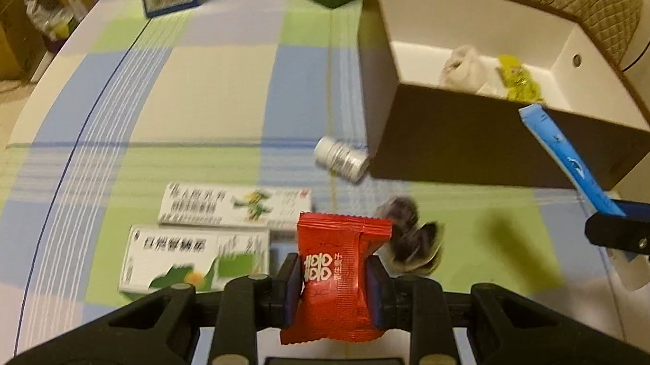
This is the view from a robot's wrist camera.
**If the image is given a quarter turn clockwise, would the tube located at <565, 156> end up above or below the small white bottle located at <342, 159>?**
Below.

**Would shoving the tube located at <565, 156> leftward bring it closer to the middle of the picture?**
Yes.

